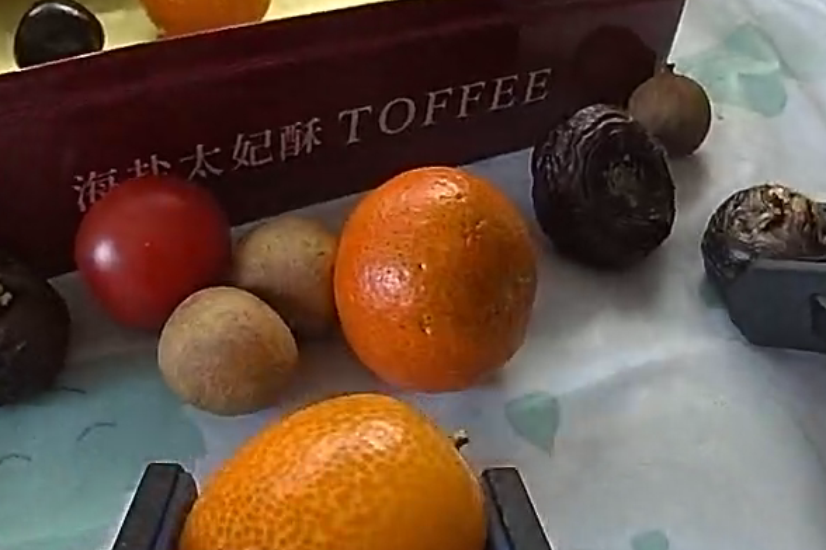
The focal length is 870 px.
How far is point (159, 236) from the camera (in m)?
0.16
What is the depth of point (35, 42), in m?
0.22
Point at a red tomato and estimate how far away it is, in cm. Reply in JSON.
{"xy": [153, 251], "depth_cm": 15.9}
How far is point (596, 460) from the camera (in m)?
0.16
